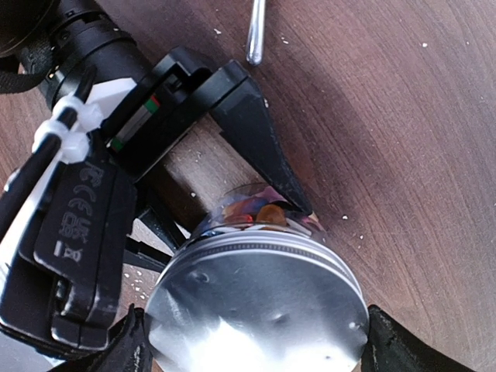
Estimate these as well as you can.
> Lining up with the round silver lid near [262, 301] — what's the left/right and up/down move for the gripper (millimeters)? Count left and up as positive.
-2, +19
